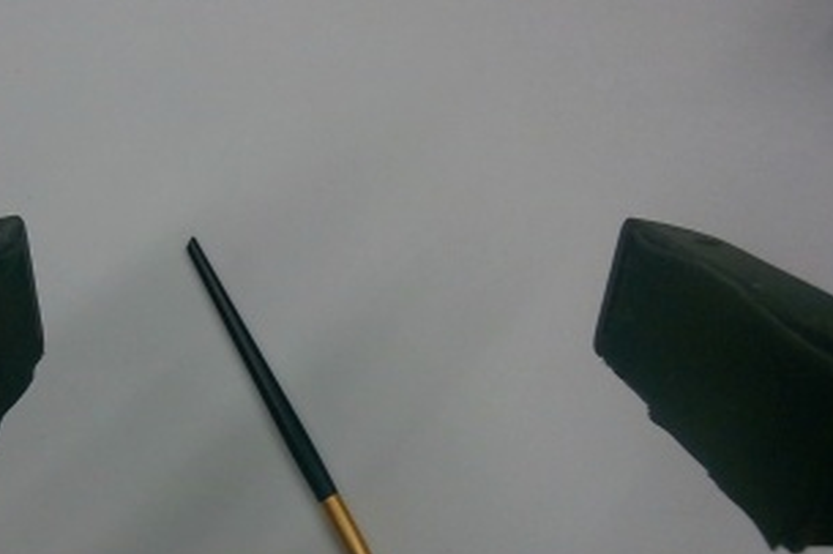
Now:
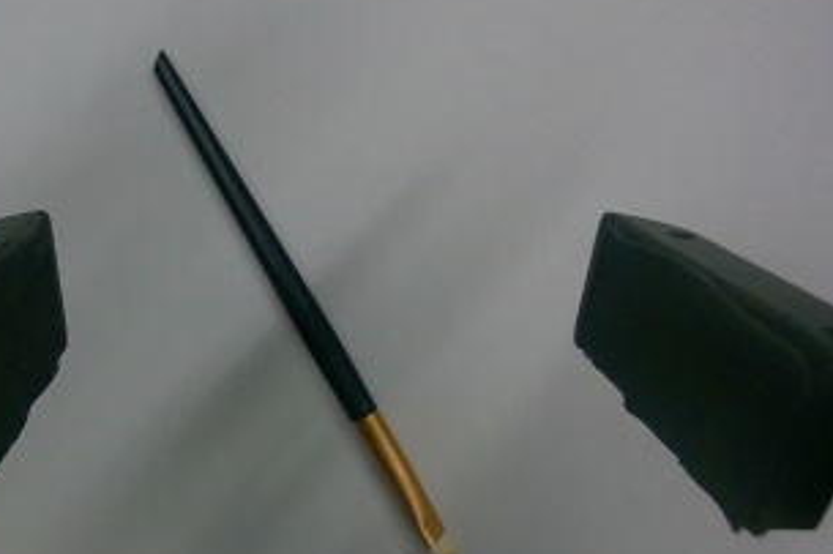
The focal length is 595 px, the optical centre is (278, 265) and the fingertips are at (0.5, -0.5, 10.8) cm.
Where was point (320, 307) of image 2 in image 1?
[292, 406]
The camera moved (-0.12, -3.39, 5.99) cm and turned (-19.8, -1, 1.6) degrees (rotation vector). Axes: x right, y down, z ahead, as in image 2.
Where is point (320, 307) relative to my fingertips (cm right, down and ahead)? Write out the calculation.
In image 1: (292, 406)
Lens distortion: small
Corrected for the turn = (292, 406) rotated by (19.8, 1, -1.6) degrees = (303, 197)
Disparity in y = 197 - 307 = -110 px
Pixels from centre = 197 - 265 = -68 px
Depth = (focal length · move down - pixels from centre · move ahead) / disparity = (595 · (-3.39) - (-68) · 5.99) / (-110) = (-2017.05 - (-407.32)) / (-110) = -1609.73 / (-110) = 14.6 cm
Right of the camera = (x - centre x) · depth / focal length = (320 - 278) · 14.6 / 595 = 1.0 cm
Down from the camera = (y - centre y) · depth / focal length = (307 - 265) · 14.6 / 595 = 1.0 cm
Offset = (right, down, depth) - fingertips = (1.0, 1.0, 14.6) - (0.5, -0.5, 10.8) = (0.5, 1.5, 3.8) cm
Between the fingers? no
